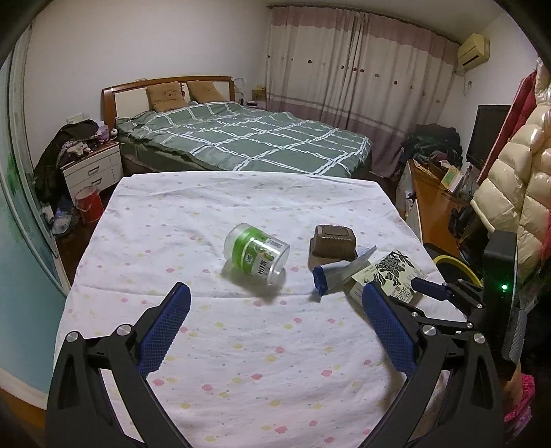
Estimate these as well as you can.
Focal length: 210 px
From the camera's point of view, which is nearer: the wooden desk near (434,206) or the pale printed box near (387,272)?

the pale printed box

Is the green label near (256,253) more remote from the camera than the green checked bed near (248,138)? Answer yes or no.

no

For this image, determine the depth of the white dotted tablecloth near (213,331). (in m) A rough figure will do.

0.2 meters

